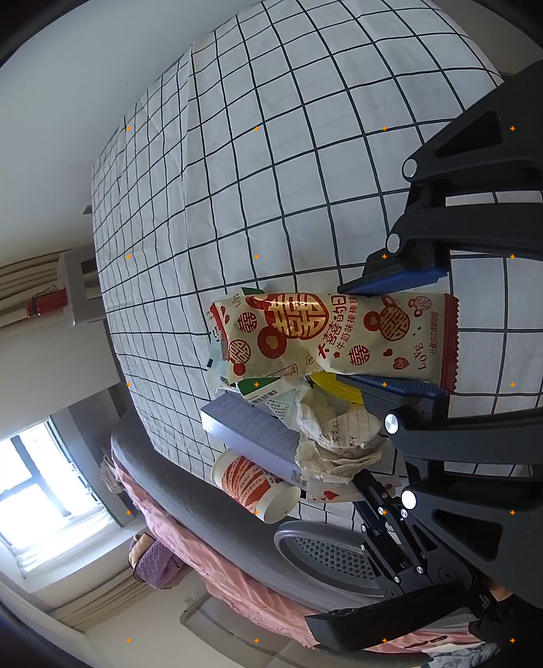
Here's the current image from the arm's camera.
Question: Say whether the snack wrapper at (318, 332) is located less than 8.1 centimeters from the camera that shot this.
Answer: no

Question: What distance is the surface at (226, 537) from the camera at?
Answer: 49.6 centimeters

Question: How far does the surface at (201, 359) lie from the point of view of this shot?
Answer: 30.0 centimeters

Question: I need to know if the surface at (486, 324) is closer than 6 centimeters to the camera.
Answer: no

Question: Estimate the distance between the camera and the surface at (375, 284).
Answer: 8.8 centimeters

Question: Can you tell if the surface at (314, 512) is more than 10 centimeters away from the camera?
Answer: yes

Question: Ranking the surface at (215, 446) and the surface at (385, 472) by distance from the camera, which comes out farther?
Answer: the surface at (215, 446)

